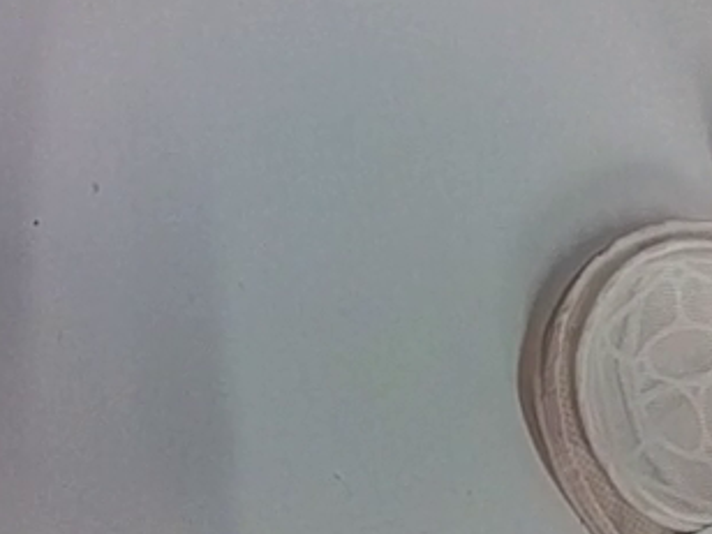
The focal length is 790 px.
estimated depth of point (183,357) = 0.35 m
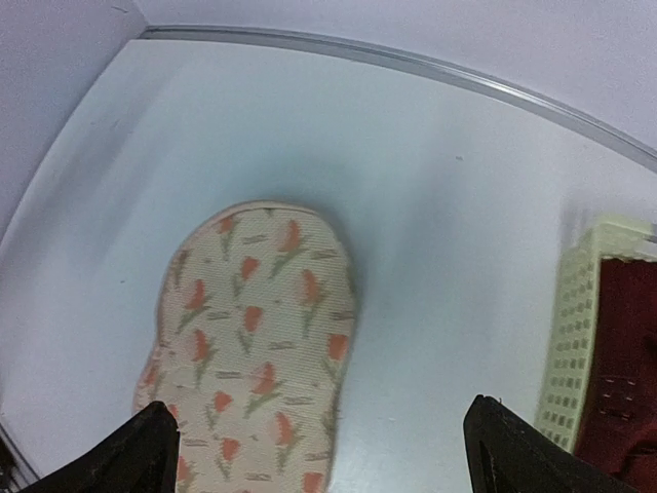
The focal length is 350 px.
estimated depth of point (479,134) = 0.34 m
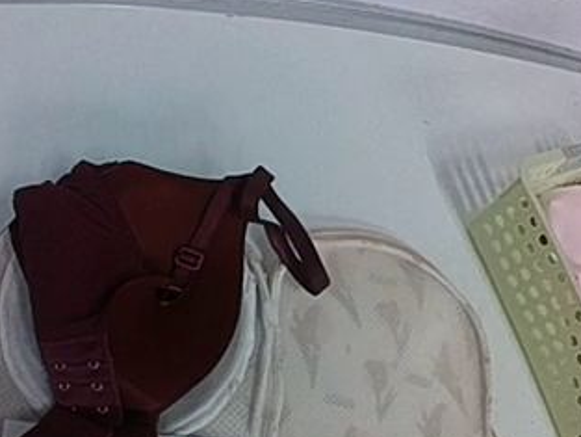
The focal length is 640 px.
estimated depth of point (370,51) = 0.55 m
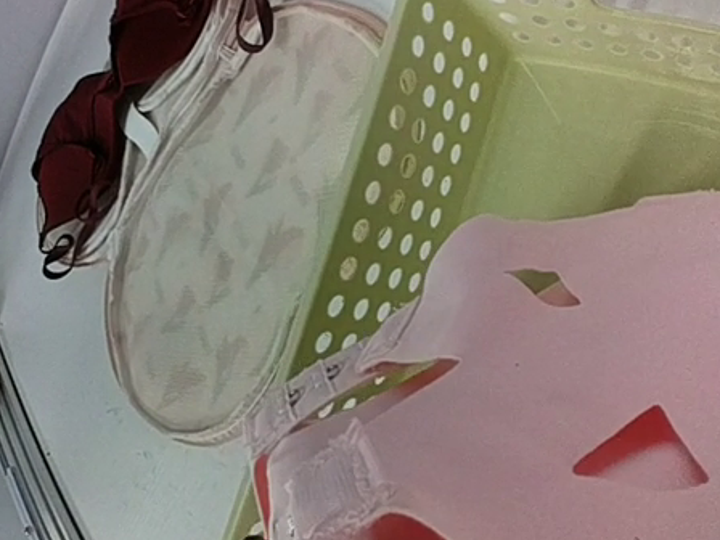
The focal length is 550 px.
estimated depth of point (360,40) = 0.30 m
